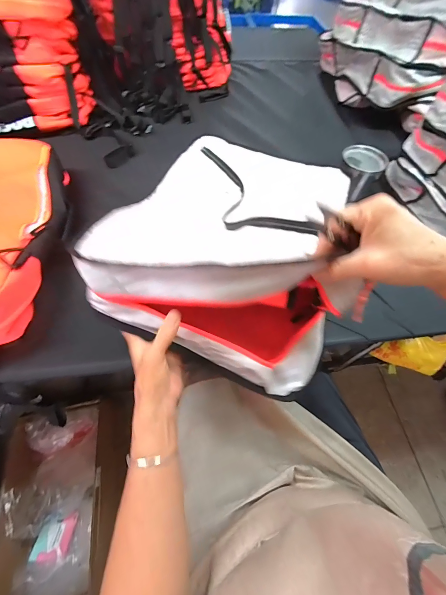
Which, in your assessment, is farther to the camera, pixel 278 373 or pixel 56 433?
pixel 56 433

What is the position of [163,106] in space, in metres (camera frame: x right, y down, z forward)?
(-0.188, -0.605, 0.822)

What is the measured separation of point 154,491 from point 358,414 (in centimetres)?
108.8

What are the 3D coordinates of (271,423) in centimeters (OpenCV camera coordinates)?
(8.7, 22.7, 47.9)

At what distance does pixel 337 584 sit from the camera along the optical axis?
8.25 inches

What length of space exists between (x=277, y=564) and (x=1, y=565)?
821mm

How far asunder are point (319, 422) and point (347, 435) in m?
0.047

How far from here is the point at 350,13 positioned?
853 mm

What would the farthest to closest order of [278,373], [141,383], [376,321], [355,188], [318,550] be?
[355,188]
[376,321]
[278,373]
[141,383]
[318,550]

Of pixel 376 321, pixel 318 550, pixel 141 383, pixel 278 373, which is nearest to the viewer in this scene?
pixel 318 550

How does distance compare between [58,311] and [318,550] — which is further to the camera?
[58,311]

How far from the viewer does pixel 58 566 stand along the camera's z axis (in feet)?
2.317

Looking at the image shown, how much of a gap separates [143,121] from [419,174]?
0.742m

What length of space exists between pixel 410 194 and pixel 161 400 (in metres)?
0.754

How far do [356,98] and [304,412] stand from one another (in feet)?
3.216

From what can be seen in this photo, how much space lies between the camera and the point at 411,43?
74.3 centimetres

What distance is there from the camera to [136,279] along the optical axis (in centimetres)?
31.0

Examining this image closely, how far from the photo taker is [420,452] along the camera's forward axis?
1.068m

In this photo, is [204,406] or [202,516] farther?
[204,406]

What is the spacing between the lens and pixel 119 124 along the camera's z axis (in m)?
0.815

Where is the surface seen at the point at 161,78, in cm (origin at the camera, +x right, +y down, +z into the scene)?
(-19.2, -68.7, 81.3)

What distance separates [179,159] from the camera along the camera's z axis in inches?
21.07

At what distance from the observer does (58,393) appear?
0.836 m
